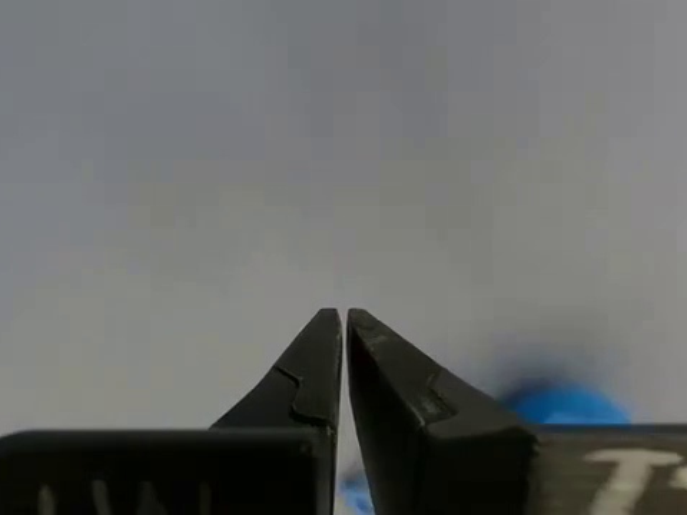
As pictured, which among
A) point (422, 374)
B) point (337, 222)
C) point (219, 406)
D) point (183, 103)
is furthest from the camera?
point (219, 406)

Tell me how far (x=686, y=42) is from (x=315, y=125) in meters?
0.12

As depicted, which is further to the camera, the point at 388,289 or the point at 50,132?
the point at 388,289

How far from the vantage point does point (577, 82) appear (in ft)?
0.51

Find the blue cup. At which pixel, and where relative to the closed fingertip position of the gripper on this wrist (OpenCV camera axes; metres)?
(553, 404), offset (0.087, 0.044, 0.096)

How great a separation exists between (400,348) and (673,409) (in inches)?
7.94

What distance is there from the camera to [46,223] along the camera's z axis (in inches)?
6.31

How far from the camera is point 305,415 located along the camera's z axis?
6.1cm

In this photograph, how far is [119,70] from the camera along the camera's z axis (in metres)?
0.14

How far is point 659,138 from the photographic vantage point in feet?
0.55

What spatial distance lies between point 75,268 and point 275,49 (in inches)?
4.28

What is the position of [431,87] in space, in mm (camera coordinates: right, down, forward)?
(27, -54, 150)

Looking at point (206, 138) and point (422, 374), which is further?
point (206, 138)

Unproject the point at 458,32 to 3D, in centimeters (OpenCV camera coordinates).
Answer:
(3.4, -6.8, 14.3)

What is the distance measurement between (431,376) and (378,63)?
0.11 metres

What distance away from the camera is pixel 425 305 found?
18.8 centimetres

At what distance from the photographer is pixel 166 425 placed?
205 mm

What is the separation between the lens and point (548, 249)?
0.597 feet
